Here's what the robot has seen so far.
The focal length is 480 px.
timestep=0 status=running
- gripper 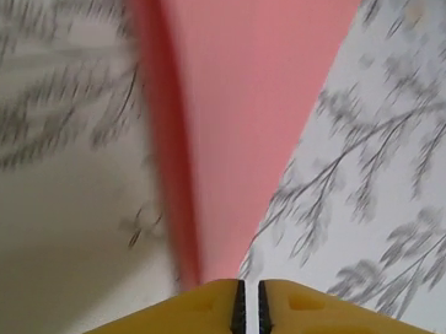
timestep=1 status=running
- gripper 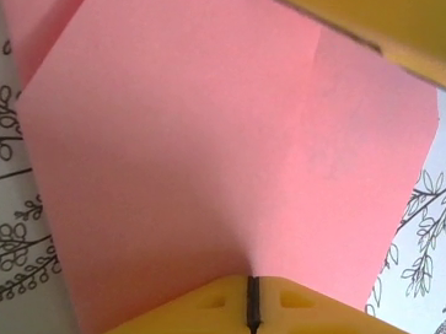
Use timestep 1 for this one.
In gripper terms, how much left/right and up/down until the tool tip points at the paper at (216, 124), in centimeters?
0.7 centimetres left and 3.7 centimetres up to line up with the paper at (216, 124).
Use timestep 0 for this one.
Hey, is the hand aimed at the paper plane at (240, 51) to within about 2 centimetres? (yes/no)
No.
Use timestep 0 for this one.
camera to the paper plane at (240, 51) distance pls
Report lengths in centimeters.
Around 11.6 centimetres.
